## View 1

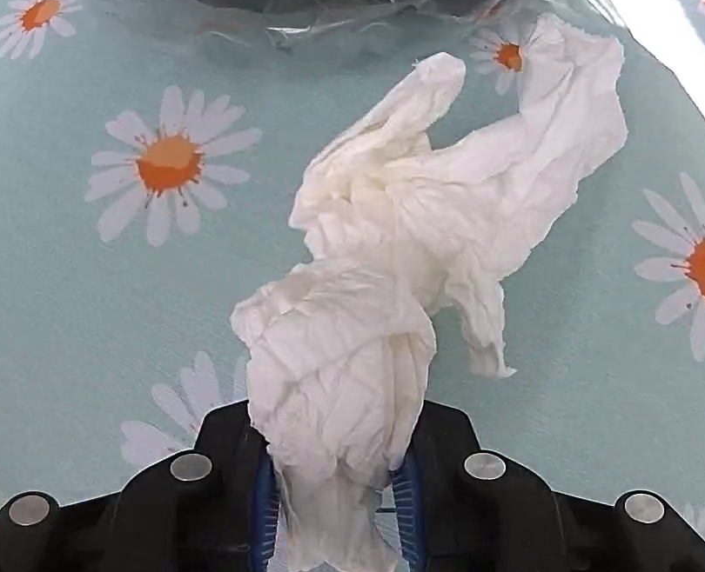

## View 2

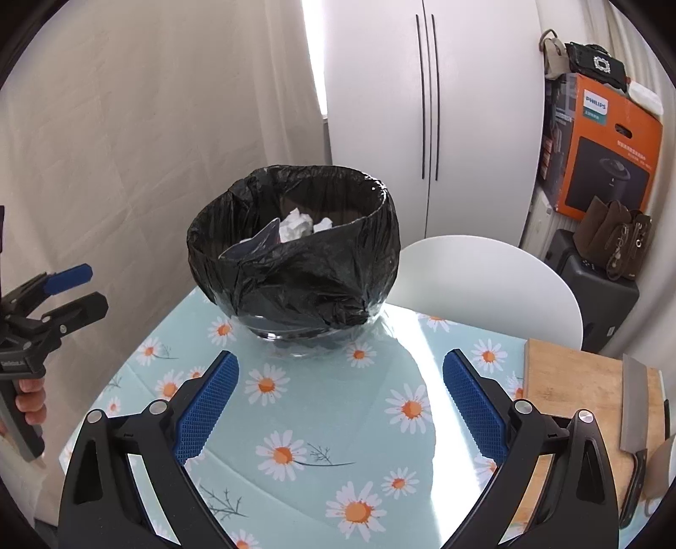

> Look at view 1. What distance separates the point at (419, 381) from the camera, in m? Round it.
About 0.09 m from the camera.
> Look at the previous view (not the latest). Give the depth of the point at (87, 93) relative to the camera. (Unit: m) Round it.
Around 0.18 m.
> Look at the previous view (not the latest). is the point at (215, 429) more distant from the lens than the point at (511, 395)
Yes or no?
no
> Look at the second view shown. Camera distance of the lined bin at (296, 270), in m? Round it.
That's 0.20 m.
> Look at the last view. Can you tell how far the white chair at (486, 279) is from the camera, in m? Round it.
It's roughly 0.38 m from the lens.
